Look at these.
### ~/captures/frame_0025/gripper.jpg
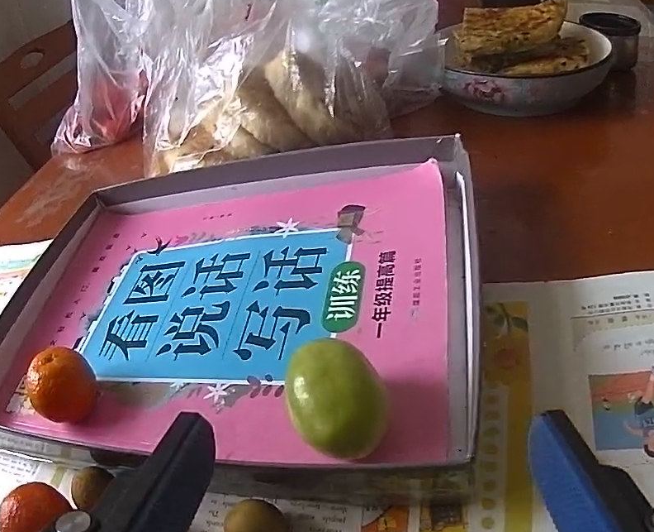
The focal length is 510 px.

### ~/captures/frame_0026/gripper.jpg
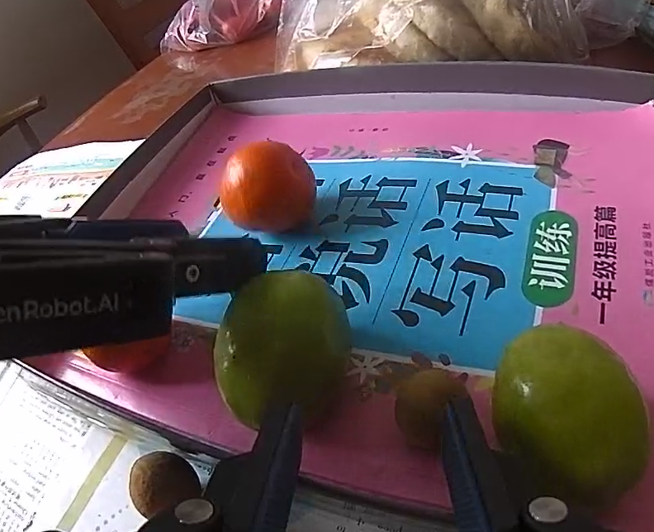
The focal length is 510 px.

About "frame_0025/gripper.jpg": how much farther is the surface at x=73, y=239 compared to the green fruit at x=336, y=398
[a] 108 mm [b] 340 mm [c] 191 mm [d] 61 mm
[c] 191 mm
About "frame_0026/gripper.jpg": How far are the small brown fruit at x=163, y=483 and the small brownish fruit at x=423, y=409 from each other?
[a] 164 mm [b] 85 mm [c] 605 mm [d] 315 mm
[b] 85 mm
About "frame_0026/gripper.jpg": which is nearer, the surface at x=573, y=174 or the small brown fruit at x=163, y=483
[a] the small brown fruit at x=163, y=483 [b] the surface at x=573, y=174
[a] the small brown fruit at x=163, y=483
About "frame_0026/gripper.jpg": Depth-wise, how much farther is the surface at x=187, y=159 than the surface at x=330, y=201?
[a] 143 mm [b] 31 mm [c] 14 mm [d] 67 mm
[d] 67 mm
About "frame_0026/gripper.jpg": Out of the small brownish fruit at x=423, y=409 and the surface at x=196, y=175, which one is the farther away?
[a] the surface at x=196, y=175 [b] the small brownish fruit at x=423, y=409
[a] the surface at x=196, y=175
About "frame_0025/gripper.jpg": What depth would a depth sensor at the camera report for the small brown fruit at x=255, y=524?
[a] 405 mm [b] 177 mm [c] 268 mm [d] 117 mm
[b] 177 mm
